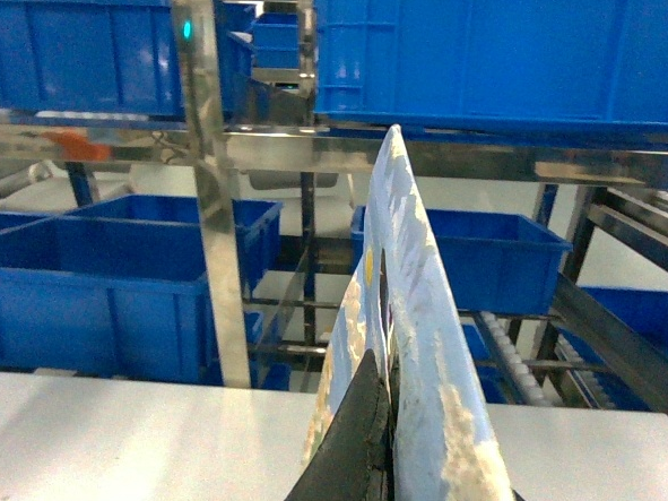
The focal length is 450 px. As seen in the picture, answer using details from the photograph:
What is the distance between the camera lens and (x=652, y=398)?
0.73 metres

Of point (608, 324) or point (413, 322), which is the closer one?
point (413, 322)

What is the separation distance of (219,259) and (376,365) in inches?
17.87

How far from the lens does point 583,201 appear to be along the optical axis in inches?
43.58

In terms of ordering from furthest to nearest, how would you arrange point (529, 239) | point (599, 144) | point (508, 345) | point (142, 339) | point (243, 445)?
point (529, 239) > point (508, 345) > point (142, 339) > point (243, 445) > point (599, 144)

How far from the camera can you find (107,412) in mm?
573

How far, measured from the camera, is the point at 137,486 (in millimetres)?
487

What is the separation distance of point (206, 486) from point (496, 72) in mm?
510

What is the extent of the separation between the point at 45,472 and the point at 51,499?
0.126 ft

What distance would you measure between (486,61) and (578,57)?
80 millimetres

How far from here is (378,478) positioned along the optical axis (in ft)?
0.26

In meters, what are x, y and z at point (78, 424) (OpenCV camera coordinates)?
(-0.313, 0.214, 0.558)

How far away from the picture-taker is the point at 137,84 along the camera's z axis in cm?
72.1

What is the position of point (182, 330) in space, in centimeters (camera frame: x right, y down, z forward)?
(-22.0, 11.8, 66.5)

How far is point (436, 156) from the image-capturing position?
439mm

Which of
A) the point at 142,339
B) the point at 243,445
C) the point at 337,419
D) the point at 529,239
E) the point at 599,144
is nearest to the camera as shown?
the point at 337,419

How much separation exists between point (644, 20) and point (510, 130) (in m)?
0.14

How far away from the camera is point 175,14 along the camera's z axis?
403mm

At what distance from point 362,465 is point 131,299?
658mm

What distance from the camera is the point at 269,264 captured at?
1160 mm

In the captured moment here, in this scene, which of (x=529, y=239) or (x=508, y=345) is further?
(x=529, y=239)

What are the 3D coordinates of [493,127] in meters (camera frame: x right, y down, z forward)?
(0.152, -0.117, 0.430)

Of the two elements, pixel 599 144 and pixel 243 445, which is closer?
pixel 599 144
